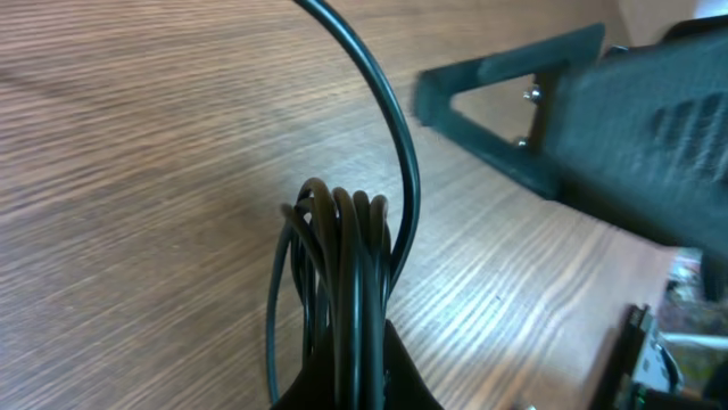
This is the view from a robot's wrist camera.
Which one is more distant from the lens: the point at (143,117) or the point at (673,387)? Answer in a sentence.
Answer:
Of the point at (143,117) and the point at (673,387), the one sitting further away is the point at (673,387).
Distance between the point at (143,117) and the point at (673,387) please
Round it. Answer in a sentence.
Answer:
The distance from the point at (143,117) to the point at (673,387) is 57 centimetres.
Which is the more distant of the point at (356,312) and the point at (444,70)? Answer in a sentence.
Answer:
Between the point at (356,312) and the point at (444,70), the greater distance from the camera belongs to the point at (444,70).
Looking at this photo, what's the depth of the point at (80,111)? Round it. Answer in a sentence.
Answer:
In camera coordinates, the point at (80,111) has a depth of 15 centimetres.
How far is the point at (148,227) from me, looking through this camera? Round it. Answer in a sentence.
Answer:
In this image, the depth of the point at (148,227) is roughly 16 centimetres.
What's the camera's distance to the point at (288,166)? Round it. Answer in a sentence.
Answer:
The estimated depth of the point at (288,166) from the camera is 20 centimetres.
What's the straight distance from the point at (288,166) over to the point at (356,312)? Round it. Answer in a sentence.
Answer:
Going straight from the point at (288,166) to the point at (356,312) covers 15 centimetres.
